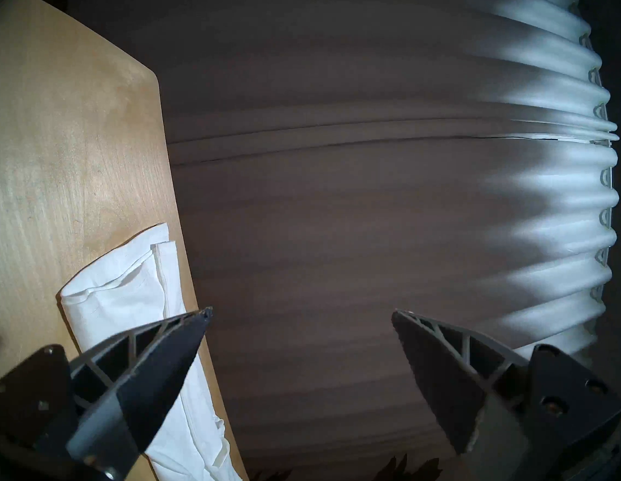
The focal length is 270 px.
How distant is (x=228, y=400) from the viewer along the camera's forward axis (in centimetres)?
115.1

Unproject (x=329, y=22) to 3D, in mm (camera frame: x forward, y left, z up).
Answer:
(858, -71, 782)

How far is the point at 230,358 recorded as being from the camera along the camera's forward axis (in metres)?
1.104

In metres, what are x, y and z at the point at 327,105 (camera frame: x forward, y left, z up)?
(0.923, -0.062, 0.483)

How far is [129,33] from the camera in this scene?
79.7 centimetres

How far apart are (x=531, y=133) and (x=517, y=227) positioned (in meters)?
0.426

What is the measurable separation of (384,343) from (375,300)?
0.699ft

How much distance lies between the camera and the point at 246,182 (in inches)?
37.73

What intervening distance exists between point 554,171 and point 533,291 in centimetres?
58.4

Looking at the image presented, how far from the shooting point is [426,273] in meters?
1.082

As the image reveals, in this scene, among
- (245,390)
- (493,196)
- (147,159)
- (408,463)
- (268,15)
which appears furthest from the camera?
(408,463)

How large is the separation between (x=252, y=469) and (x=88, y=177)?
65.13 inches

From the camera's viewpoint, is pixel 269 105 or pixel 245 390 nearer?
pixel 269 105

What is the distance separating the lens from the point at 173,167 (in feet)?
3.041

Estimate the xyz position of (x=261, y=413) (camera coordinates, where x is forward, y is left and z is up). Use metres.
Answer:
(1.171, 0.227, -0.817)

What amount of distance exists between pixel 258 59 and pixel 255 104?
0.525 feet

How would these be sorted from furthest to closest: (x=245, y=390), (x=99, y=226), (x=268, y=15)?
(x=245, y=390) → (x=268, y=15) → (x=99, y=226)

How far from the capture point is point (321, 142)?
950mm

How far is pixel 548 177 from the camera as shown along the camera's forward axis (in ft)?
3.481

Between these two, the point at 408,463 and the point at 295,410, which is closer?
the point at 295,410

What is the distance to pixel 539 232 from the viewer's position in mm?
1107

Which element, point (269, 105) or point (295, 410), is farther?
point (295, 410)

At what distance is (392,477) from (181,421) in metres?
1.305
